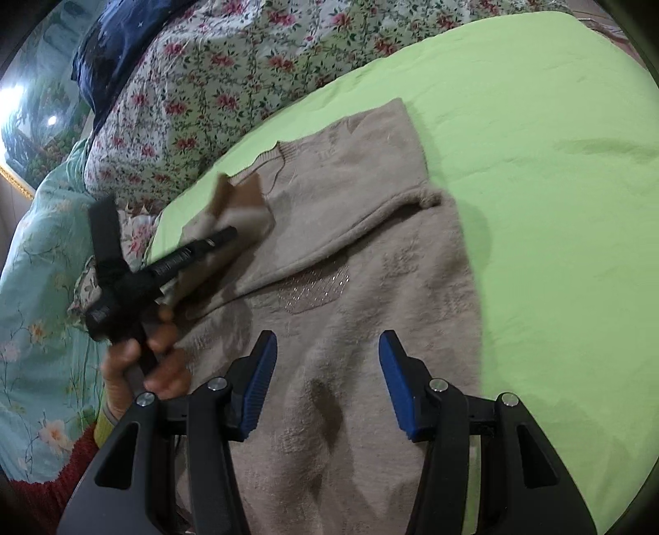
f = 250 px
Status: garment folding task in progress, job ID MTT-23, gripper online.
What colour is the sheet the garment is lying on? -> Light green
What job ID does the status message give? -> The job ID is MTT-23.
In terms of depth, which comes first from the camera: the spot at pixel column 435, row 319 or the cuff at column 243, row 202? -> The spot at pixel column 435, row 319.
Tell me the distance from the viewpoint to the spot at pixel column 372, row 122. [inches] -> Close to 9.9 inches.
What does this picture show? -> A hand holding a black gripper device handles a greyish-beige knitted garment on a bed with a light green sheet, with another gripper's black and blue jaws in the foreground.
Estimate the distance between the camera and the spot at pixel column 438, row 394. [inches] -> Estimated at 2.8 inches.
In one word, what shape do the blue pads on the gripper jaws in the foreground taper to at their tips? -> Point
